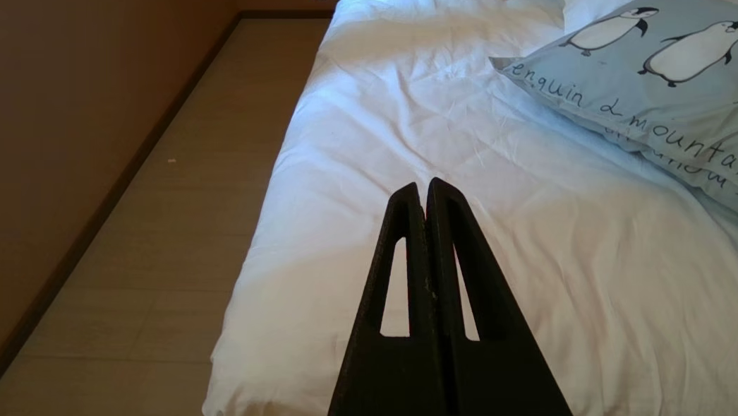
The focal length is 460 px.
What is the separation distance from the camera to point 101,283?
1.251 m

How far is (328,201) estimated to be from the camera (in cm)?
56.6

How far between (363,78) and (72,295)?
39.89 inches

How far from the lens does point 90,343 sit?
1128mm

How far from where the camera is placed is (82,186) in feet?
4.395

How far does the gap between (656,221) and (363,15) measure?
2.399 ft

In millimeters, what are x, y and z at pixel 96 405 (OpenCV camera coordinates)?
(-614, 445, 1022)

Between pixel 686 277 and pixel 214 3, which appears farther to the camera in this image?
pixel 214 3

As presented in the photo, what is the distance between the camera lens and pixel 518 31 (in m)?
0.901

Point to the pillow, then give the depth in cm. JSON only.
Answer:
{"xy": [692, 90], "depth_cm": 50.6}

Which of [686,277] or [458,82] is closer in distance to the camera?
[686,277]

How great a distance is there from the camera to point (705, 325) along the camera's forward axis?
42.2 cm

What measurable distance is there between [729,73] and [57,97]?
1463 mm

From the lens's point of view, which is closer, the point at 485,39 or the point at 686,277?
the point at 686,277

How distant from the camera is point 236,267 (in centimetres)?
127.1

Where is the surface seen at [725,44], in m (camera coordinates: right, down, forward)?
(0.421, -0.192, 0.518)

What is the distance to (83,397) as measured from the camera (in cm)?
103.7

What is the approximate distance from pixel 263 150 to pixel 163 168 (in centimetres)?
34.7
